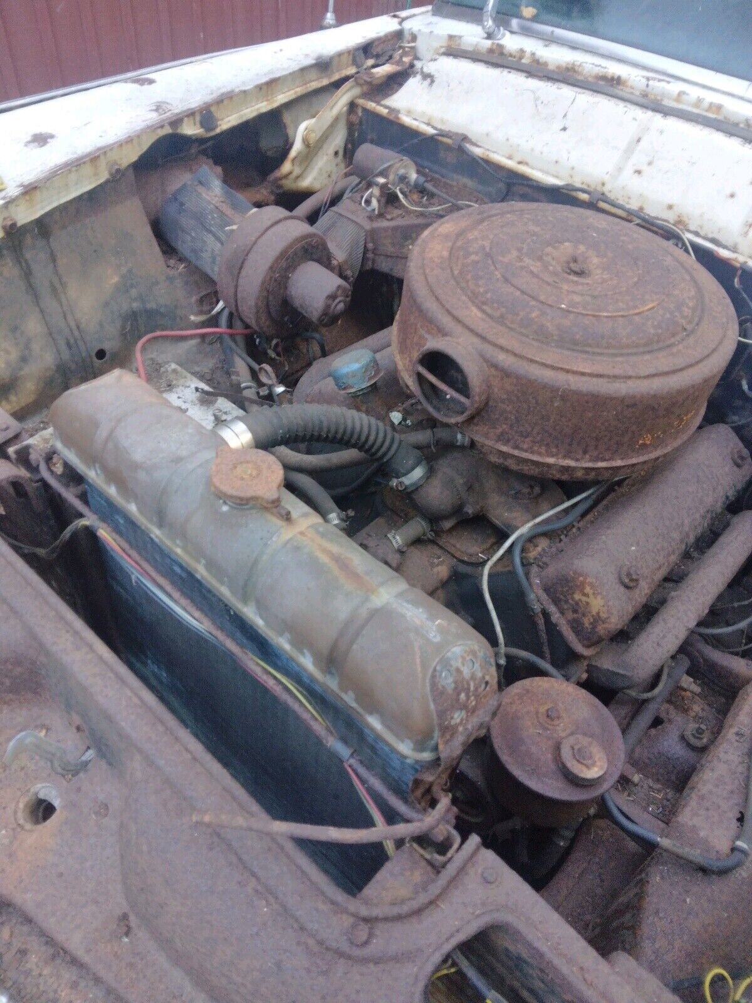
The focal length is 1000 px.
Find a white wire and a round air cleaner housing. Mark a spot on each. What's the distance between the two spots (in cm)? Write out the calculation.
White wire: at (506, 549), depth: about 112.1 cm
Round air cleaner housing: at (561, 338), depth: about 100.4 cm
Offset in the image plane: about 22.0 cm
Depth offset = 112.1 - 100.4 = 11.7 cm
Total distance = sqrt(offset in the image plane^2 + depth offset^2) = sqrt(22.0^2 + 11.7^2) = 24.9 cm
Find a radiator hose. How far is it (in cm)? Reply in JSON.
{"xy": [331, 432], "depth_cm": 108.8}
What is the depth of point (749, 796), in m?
0.99
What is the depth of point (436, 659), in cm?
84.7
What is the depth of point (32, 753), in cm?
88.6
